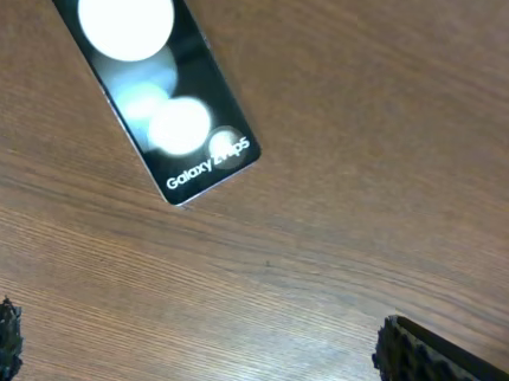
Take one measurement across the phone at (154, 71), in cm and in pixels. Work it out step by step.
True size ~ 7.2 cm
Endpoints: (108, 97), (206, 43)
Size in the image = sqrt((206 - 108)**2 + (97 - 43)**2) = 112 px
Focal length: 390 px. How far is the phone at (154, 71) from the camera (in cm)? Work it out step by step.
Distance = focal length * true size / size in the image = 390 * 7.2 / 112 = 25.1 cm
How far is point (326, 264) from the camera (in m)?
0.28
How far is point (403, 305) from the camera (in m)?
0.29
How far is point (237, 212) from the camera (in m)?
0.27
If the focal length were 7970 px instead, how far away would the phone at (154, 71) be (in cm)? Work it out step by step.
Distance = focal length * true size / size in the image = 7970 * 7.2 / 112 = 512.4 cm
